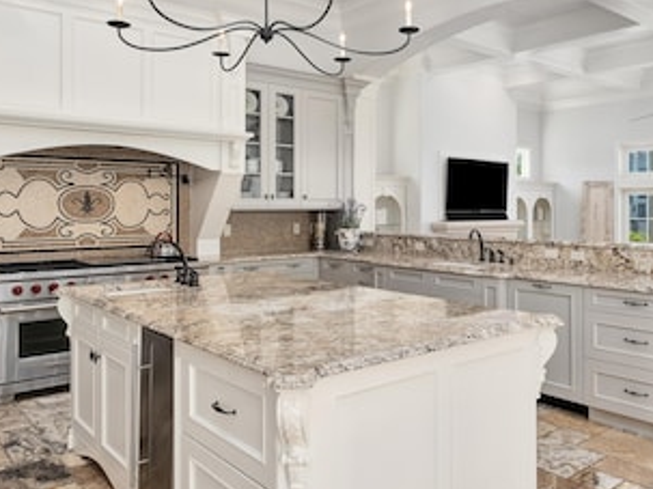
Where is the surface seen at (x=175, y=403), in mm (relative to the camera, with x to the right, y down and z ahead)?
(-511, 550, 2315)

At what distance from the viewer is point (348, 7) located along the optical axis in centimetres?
589

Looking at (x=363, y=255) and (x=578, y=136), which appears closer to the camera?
(x=363, y=255)

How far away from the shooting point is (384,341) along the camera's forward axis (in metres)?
1.95

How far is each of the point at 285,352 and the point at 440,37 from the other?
4255 millimetres

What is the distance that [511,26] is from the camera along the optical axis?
654cm

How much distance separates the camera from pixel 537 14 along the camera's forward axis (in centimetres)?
604

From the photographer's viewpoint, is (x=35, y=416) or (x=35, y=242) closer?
(x=35, y=416)

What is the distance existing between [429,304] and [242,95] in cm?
319

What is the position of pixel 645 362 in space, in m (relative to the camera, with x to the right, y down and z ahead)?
(1.83, 0.67, 3.45)

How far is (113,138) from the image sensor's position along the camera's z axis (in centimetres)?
469

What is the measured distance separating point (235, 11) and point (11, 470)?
3.90 metres

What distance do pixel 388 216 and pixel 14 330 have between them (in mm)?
4497

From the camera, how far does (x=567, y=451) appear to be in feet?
10.9

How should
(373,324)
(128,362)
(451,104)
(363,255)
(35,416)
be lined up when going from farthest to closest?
(451,104) → (363,255) → (35,416) → (128,362) → (373,324)

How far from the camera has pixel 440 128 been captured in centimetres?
765

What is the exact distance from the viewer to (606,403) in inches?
145

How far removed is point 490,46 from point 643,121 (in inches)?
127

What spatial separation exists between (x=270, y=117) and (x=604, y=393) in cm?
364

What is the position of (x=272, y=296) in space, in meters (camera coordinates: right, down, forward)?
(-0.23, 0.23, 2.97)

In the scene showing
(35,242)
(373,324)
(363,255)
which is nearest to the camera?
(373,324)

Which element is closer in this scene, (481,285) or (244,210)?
(481,285)

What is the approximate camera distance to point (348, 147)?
6302mm
